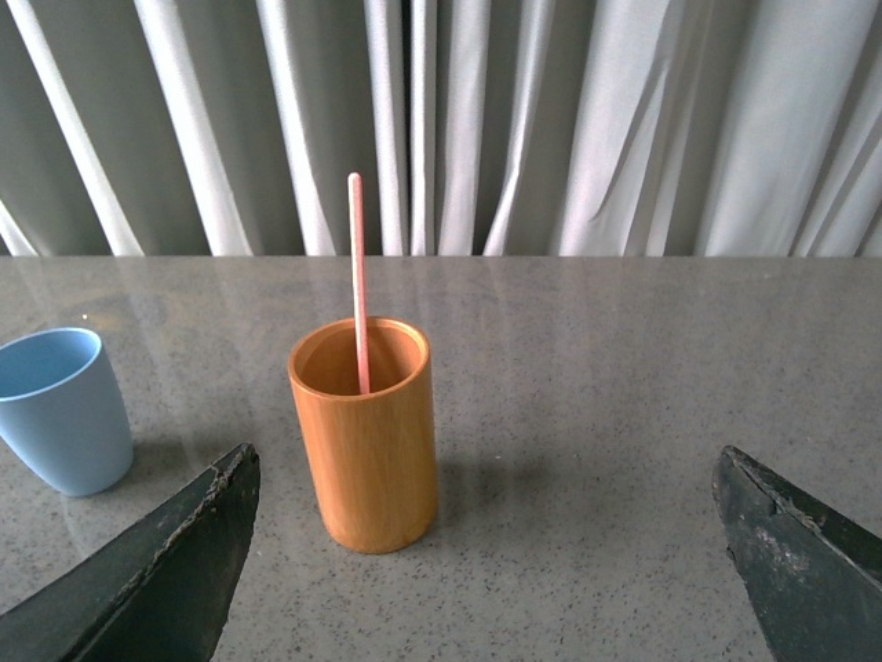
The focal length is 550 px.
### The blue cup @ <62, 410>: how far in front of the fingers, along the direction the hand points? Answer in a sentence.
The along-axis distance from the fingertips to the blue cup @ <62, 410> works out to 20 cm.

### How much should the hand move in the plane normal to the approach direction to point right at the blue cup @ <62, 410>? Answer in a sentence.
In the end effector's frame, pointing the fingers straight at the blue cup @ <62, 410> calls for a shift of 25 cm left and 14 cm down.

